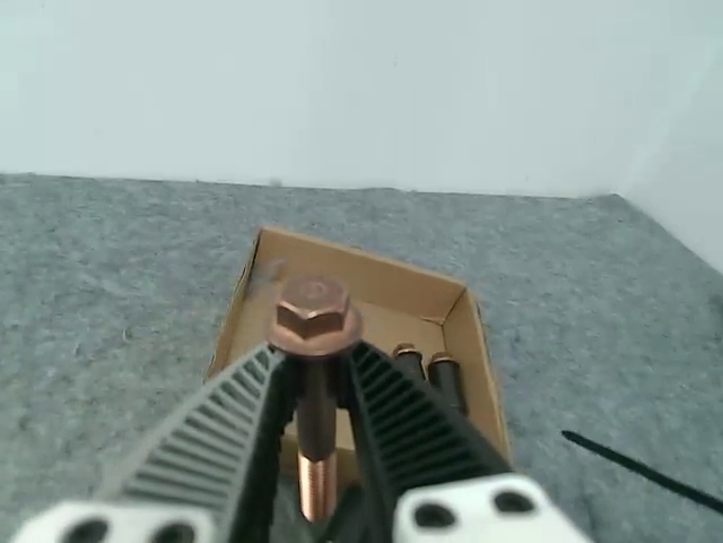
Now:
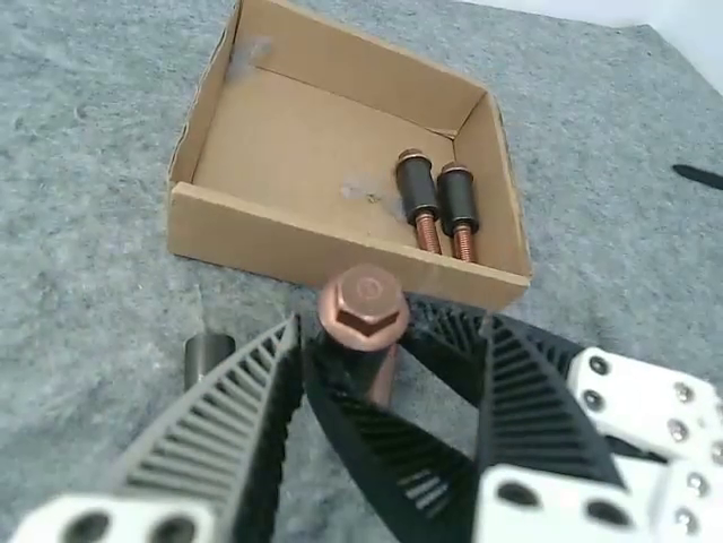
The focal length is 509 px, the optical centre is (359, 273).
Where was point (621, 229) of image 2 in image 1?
[604, 399]
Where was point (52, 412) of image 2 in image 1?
out of view
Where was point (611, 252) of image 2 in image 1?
[596, 424]
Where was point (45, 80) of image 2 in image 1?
[101, 308]
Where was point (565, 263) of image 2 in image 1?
[552, 438]
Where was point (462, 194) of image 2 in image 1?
[450, 382]
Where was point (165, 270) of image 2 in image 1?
hidden
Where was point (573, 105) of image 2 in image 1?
[550, 279]
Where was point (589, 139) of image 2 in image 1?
[567, 311]
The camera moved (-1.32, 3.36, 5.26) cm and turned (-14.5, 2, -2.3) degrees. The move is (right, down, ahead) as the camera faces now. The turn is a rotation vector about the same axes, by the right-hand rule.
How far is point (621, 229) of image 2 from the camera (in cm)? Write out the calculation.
Same point in image 1: (604, 399)
Lens distortion: small
Corrected for the turn = (604, 399) rotated by (14.5, -2, 2.3) degrees = (573, 276)
Parallax in x = 573 - 621 = -48 px
Pixels from centre = 573 - 359 = 214 px
Depth = (focal length * move right - pixels from centre * move ahead) / parallax = (509 * (-1.32) - 214 * 5.26) / (-48) = (-671.88 - 1125.64) / (-48) = -1797.52 / (-48) = 37.4 cm
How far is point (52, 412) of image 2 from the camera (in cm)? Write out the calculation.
Same point in image 1: out of view, so can't triangulate
Depth by eye ~ 17.3 cm
